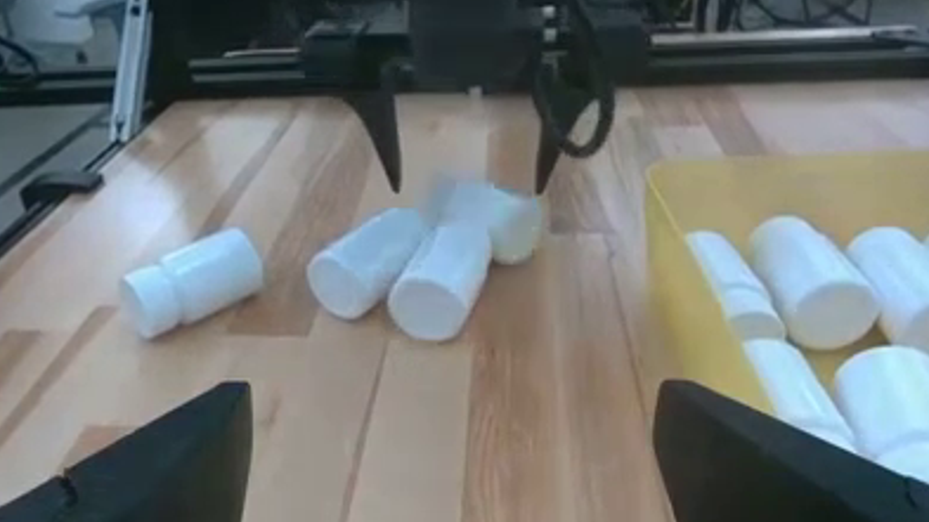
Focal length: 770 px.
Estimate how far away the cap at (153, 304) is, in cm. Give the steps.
Real span ≈ 3.4 cm
Endpoints: (137, 272), (167, 331)
Apparent span = √((167 - 137)² + (331 - 272)²) = 66 px
Distance = focal length × real span / apparent span = 770 × 3.4 / 66 = 39.7 cm
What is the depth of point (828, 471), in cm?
7.4
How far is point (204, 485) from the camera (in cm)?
8.6
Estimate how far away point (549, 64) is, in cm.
40.4
